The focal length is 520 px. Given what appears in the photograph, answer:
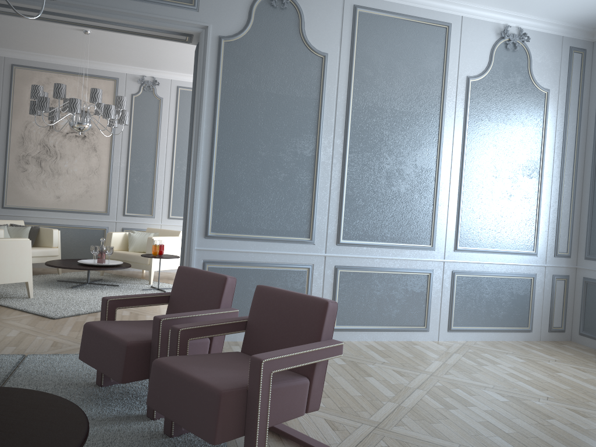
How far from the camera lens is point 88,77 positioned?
6811mm

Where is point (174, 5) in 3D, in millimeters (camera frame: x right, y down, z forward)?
(-853, -1448, 3576)

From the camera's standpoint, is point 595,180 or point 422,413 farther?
point 595,180

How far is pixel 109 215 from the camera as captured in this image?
6926 mm

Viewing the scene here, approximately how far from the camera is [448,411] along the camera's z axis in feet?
8.79

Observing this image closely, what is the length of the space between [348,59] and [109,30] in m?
1.76

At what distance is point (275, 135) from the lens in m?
3.80

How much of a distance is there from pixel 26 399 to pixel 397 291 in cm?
287

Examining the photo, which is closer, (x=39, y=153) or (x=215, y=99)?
(x=215, y=99)

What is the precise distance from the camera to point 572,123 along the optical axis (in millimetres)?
4532

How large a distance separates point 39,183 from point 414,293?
5085 mm

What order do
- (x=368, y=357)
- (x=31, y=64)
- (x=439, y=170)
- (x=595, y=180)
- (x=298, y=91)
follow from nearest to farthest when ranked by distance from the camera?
(x=368, y=357) < (x=298, y=91) < (x=439, y=170) < (x=595, y=180) < (x=31, y=64)

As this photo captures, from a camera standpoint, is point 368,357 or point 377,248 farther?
point 377,248

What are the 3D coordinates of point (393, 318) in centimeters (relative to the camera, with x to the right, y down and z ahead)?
(76, 82, 411)

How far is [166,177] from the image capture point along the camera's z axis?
280 inches

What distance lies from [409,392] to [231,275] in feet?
4.90

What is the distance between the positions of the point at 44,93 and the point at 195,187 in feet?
9.67

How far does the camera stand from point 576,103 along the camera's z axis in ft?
14.9

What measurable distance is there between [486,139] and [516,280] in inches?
48.7

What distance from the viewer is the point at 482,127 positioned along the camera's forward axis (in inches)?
169

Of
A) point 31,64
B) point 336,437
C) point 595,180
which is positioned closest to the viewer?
point 336,437

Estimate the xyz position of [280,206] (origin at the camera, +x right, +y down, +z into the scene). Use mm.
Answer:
(-127, -61, 3827)

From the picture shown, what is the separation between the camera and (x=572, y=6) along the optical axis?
4075 millimetres
